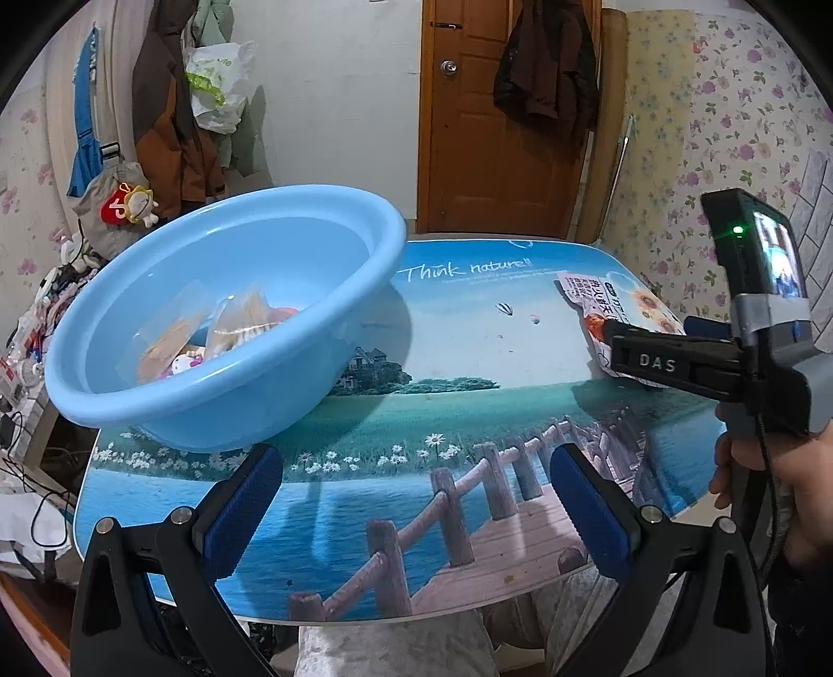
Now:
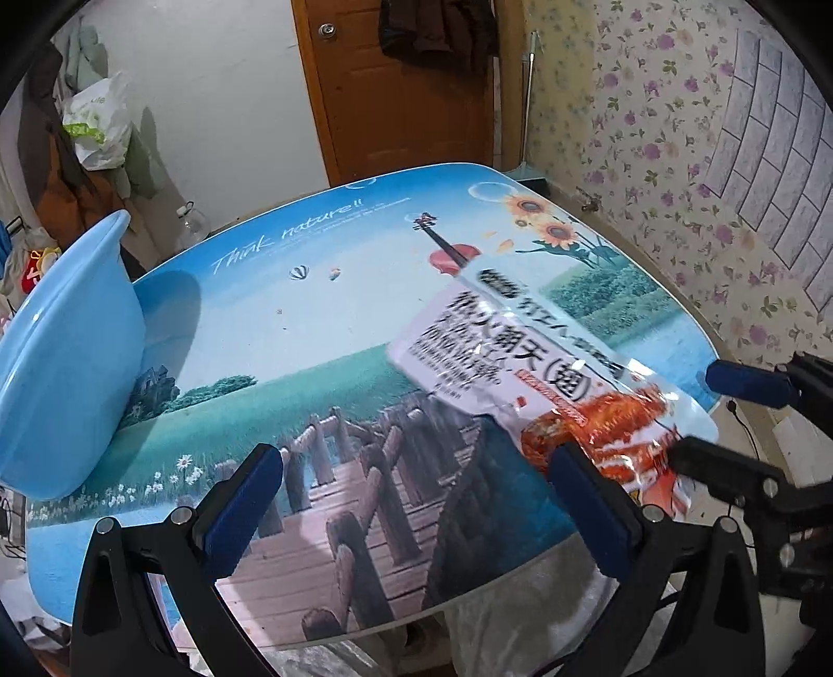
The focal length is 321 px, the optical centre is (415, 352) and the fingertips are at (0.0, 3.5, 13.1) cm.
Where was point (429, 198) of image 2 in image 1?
[580, 275]
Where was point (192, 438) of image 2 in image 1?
[442, 420]
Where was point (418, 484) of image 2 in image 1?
[620, 468]
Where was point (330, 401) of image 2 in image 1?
[564, 411]
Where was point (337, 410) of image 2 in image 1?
[568, 417]
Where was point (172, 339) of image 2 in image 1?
[377, 326]
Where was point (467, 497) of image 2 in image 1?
[643, 478]
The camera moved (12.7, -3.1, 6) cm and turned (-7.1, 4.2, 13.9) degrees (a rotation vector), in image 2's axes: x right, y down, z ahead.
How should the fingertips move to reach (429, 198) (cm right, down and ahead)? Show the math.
In image 1: (580, 275)
Lens distortion: too large to triangulate
Depth ~ 27.3 cm
Right of the camera ~ 1.3 cm
Down from the camera ~ -14.3 cm
From the fingertips = (right, down, depth) - fingertips = (1.3, -14.3, 27.3) - (0.0, 3.5, 13.1) = (1.3, -17.8, 14.2) cm
Between the fingers? no
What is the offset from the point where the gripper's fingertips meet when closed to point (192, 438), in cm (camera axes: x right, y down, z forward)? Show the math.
In image 1: (442, 420)
Lens distortion: too large to triangulate
Depth ~ 13.7 cm
Right of the camera ~ -11.9 cm
Down from the camera ~ 4.6 cm
From the fingertips = (right, down, depth) - fingertips = (-11.9, 4.6, 13.7) - (0.0, 3.5, 13.1) = (-11.9, 1.1, 0.6) cm
Between the fingers? no
